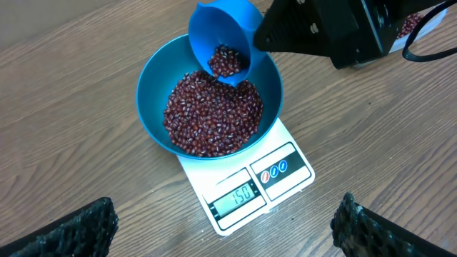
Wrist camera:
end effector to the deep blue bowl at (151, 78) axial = 8.4 in
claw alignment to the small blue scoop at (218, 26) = left by 0.4 in, up by 2.4 in
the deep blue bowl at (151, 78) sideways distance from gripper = left by 3.8 in
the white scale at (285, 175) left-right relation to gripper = right
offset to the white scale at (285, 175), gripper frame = right by 3.0 in, down by 4.8 in, forward by 7.2 in
